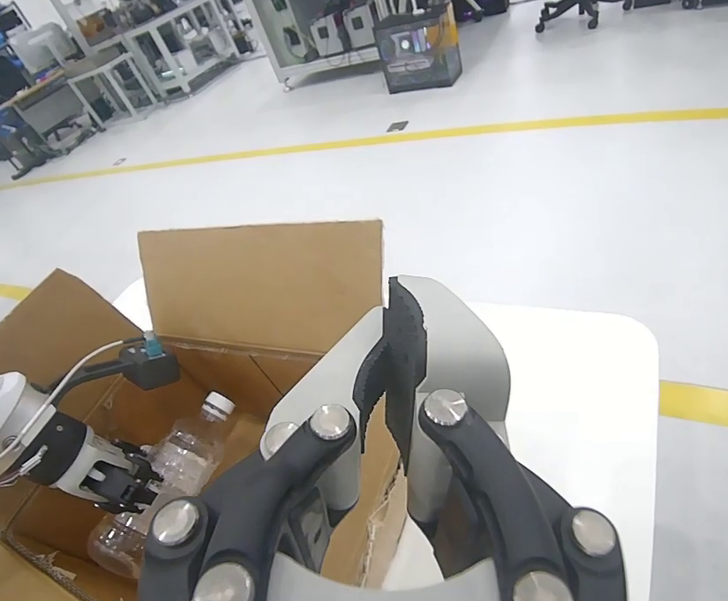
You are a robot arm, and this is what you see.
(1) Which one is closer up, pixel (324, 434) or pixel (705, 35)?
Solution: pixel (324, 434)
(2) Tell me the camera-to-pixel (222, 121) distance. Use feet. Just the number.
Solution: 11.6
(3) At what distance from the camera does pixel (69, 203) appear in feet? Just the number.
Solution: 10.8
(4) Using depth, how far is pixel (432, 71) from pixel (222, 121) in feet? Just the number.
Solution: 5.9
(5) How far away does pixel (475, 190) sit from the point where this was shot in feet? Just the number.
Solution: 6.0
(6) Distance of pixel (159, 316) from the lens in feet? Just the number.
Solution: 1.6
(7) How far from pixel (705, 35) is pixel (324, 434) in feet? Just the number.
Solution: 11.0
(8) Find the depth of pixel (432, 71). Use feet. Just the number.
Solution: 8.8
